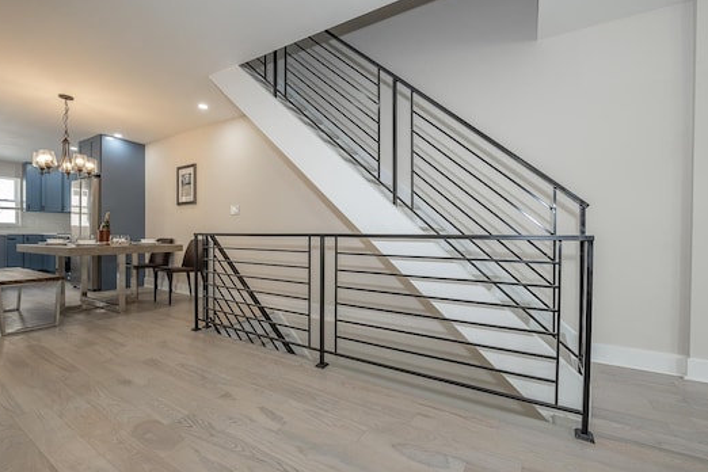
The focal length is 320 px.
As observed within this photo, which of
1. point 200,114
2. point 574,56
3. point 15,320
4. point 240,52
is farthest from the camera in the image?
point 200,114

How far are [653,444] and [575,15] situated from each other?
256cm

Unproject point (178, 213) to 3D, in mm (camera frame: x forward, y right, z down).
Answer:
(5143, -2712, -344)

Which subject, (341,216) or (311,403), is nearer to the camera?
(311,403)

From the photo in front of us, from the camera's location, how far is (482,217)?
8.58ft

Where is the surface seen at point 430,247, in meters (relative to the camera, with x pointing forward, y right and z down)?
(2.13, 0.53, 0.08)

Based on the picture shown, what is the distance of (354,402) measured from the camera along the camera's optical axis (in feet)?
5.55

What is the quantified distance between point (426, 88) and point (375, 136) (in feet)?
2.14

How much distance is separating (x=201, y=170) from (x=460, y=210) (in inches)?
154

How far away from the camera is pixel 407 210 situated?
287 centimetres

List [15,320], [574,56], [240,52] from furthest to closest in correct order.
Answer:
[15,320]
[240,52]
[574,56]

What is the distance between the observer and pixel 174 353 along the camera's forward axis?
94.5 inches

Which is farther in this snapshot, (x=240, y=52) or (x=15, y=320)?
(x=15, y=320)

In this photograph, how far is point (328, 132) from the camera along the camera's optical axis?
323cm

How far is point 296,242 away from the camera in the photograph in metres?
3.85

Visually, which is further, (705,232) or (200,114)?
(200,114)

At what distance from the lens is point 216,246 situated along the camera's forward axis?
2.75 m

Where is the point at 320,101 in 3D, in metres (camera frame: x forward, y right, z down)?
(3.59, -0.35, -1.49)

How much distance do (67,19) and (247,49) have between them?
1.22 meters

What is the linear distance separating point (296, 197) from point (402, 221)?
1965mm

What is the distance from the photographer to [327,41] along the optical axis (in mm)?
3498

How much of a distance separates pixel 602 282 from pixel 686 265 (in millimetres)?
469

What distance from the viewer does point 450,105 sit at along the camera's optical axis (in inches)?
109
